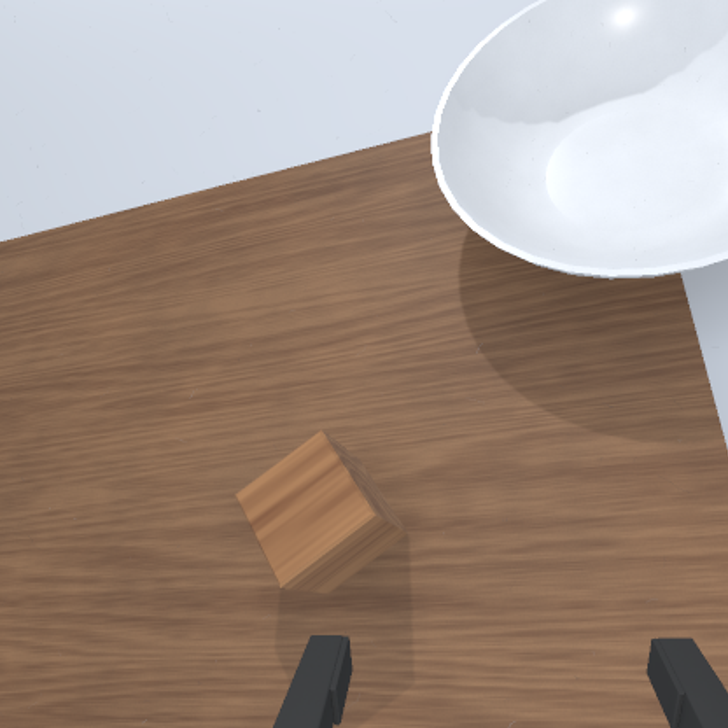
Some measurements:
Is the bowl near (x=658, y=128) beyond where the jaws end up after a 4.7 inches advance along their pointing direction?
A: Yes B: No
A: Yes
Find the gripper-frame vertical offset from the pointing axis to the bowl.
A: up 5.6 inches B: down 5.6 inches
A: up 5.6 inches
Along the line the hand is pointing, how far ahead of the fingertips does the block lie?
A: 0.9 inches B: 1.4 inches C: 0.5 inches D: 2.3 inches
D: 2.3 inches
